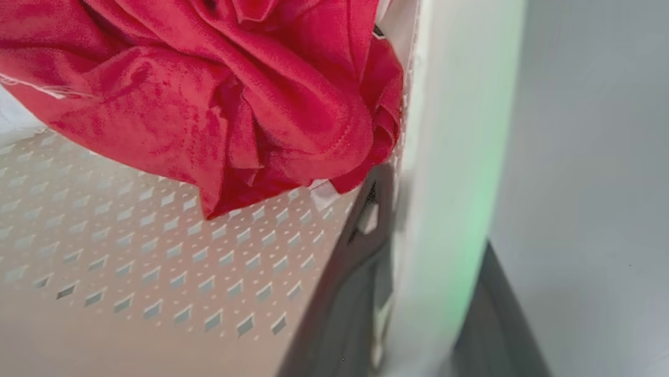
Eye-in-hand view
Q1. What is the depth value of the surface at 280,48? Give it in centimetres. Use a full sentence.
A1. The depth of the surface at 280,48 is 17 centimetres.

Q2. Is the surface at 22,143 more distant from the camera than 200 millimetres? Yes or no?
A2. yes

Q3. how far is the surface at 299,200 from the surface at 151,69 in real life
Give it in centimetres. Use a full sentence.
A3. distance from the surface at 151,69 to the surface at 299,200 is roughly 9 centimetres

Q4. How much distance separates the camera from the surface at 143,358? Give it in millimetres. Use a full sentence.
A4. In this image, the depth of the surface at 143,358 is roughly 169 millimetres.

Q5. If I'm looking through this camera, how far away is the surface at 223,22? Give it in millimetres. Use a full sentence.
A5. The estimated depth of the surface at 223,22 from the camera is 169 millimetres.

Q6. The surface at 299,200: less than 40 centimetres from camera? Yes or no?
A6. yes

